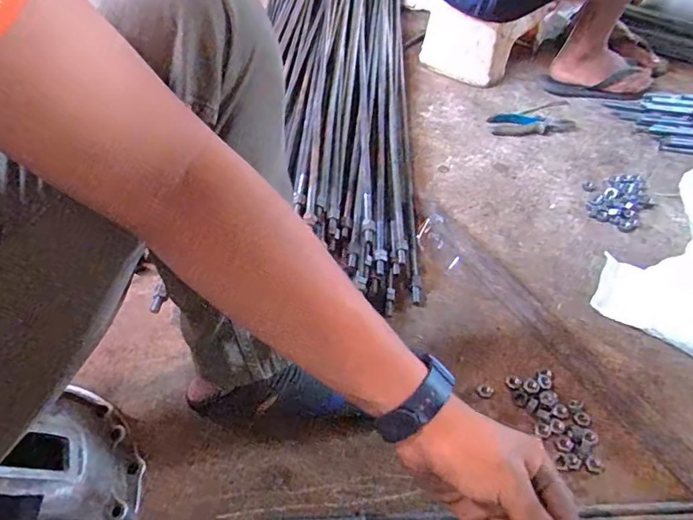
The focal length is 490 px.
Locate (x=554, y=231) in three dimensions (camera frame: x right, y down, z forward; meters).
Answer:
(0.358, -0.049, 0.845)

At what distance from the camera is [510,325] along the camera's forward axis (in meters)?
0.715

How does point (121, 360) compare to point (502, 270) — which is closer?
point (121, 360)

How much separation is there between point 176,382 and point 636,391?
601 millimetres

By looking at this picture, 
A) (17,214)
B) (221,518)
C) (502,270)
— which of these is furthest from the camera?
(502,270)

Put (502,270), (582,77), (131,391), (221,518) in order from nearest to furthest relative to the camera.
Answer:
(221,518), (131,391), (502,270), (582,77)

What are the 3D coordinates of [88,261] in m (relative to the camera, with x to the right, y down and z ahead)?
(-0.172, 0.001, 0.328)

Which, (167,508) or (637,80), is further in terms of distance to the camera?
(637,80)

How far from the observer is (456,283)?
76.4cm

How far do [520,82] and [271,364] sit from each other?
939 mm

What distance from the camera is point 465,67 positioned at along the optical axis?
3.632 ft

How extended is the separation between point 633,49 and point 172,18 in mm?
1279

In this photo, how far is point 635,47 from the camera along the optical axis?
1.214 meters

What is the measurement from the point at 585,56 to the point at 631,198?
1.264 ft

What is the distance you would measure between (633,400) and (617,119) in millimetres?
673

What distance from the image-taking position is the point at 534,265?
78.8 centimetres

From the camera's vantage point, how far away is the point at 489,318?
0.727m

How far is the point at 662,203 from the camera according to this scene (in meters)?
0.878

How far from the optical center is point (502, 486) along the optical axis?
0.946 feet

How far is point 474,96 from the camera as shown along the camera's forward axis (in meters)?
1.112

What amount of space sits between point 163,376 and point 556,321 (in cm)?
55.6

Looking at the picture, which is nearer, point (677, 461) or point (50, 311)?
point (50, 311)

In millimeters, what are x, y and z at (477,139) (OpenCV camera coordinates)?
(268, -247, 1005)
